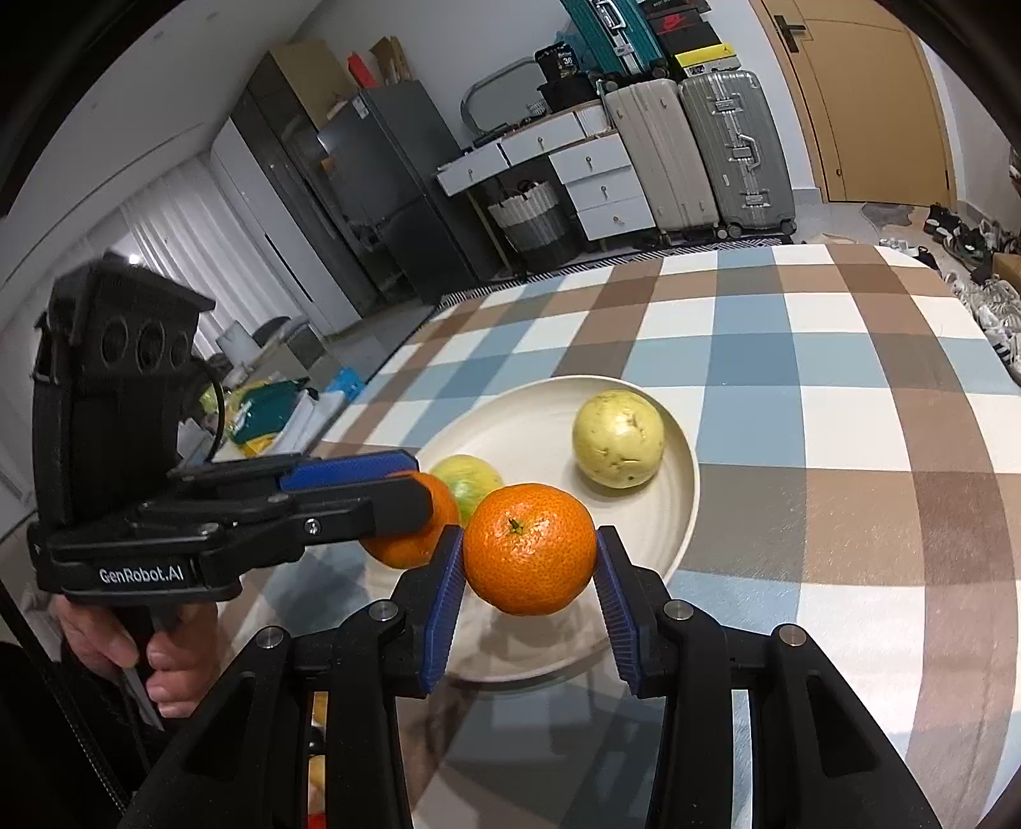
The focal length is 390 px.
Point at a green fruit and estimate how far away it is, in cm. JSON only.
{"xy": [618, 430], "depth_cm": 18.0}
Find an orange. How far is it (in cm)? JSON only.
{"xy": [529, 536], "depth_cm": 10.4}
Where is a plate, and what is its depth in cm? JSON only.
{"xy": [522, 430], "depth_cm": 27.5}
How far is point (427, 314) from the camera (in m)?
2.289
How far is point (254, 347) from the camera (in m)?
1.323
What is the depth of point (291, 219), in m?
2.303
